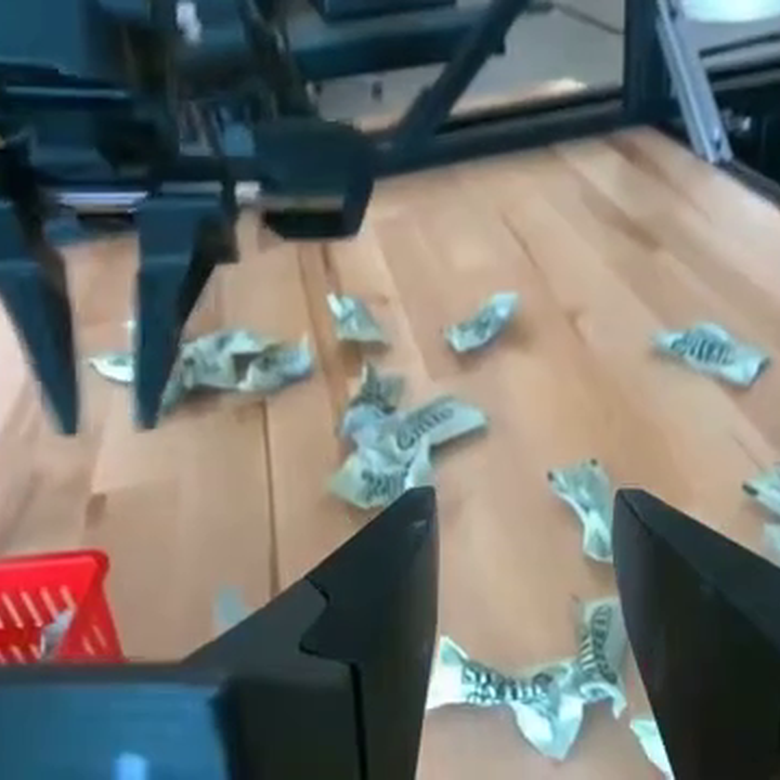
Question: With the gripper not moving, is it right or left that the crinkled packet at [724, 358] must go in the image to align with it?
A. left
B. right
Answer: A

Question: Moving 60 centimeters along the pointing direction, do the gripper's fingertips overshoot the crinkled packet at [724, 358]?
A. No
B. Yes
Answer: B

